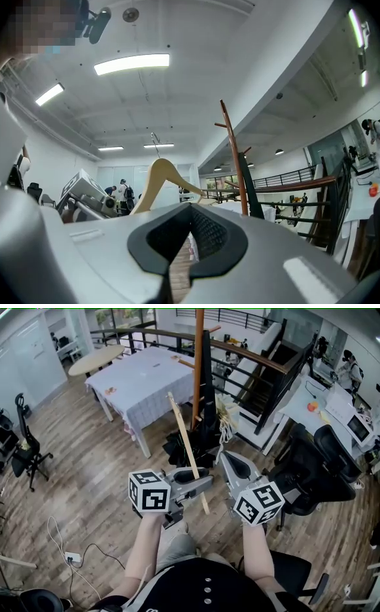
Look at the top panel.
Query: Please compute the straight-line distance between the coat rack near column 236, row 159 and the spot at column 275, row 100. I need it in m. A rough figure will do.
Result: Around 4.1 m
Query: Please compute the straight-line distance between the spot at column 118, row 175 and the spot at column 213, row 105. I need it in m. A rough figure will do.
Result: Around 5.3 m
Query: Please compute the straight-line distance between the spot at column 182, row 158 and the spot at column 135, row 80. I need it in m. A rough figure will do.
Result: Around 3.9 m
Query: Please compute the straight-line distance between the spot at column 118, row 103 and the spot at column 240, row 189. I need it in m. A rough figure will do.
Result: Around 3.9 m
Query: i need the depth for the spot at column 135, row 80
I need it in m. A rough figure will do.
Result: Around 2.1 m
